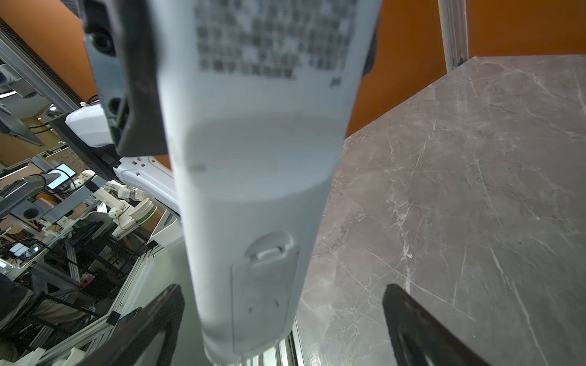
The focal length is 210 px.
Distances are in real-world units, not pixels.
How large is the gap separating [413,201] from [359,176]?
5.46 inches

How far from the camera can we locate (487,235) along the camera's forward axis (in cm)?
27.1

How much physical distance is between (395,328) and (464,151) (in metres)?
0.426

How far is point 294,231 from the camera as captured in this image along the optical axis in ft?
0.222

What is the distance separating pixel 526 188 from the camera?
0.942ft

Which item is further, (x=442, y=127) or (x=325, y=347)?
(x=442, y=127)

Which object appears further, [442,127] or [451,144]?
[442,127]

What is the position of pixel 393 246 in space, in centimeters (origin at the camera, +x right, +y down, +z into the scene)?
(17.1, 10.4, 32.5)

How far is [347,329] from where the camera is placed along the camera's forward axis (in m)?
0.276

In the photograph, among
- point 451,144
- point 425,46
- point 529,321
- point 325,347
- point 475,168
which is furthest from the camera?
point 425,46

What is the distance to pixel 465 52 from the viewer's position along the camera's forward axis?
63.1cm

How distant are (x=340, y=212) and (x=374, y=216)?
71mm

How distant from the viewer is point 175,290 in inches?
3.39

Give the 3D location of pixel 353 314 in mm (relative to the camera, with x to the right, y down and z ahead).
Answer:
(95, 180, 286)

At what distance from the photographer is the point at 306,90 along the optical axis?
0.046 meters

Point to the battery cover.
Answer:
(265,285)

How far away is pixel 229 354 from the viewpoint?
0.309 ft

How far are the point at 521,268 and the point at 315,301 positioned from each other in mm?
255
